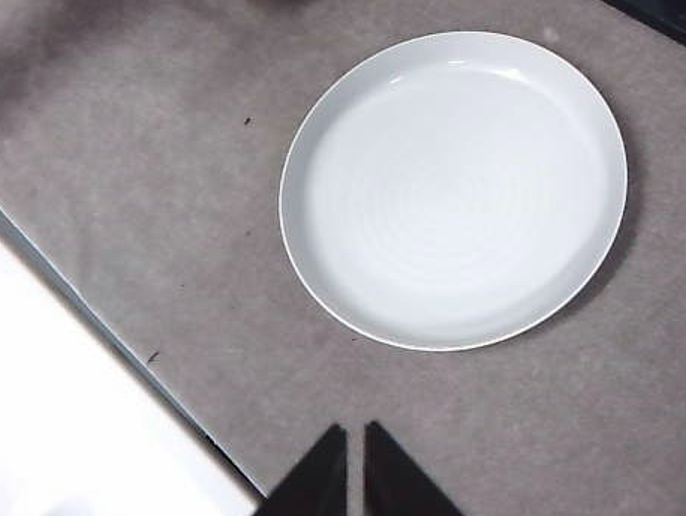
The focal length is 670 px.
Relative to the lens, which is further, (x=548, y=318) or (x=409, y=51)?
(x=409, y=51)

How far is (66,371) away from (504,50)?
31.9cm

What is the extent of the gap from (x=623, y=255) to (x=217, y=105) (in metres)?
0.265

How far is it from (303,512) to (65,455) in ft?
1.156

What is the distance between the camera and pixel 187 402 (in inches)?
15.08

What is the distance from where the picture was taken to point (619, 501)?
1.005 ft

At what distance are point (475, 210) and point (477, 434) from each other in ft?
0.391

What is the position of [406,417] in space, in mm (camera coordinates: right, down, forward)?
(33, 83, 346)

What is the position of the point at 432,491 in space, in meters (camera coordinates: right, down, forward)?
(0.013, 0.033, 0.094)

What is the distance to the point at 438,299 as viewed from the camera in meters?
0.358

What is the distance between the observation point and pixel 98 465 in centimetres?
38.5

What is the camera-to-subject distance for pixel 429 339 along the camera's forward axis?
0.347 m

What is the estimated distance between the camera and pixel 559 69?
14.51 inches

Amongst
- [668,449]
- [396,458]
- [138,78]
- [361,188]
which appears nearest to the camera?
[396,458]

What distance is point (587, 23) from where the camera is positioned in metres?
0.390

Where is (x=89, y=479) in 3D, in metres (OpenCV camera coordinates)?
(-0.144, 0.126, 0.384)

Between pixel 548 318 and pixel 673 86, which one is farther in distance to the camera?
pixel 673 86

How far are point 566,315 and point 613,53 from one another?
0.152m

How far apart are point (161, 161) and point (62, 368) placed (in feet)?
0.471

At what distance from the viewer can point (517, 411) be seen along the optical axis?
33.2 centimetres

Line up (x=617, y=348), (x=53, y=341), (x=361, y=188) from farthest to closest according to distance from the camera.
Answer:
(x=53, y=341) → (x=361, y=188) → (x=617, y=348)

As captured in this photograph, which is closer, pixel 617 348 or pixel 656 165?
pixel 617 348

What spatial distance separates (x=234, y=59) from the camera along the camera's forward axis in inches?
17.88
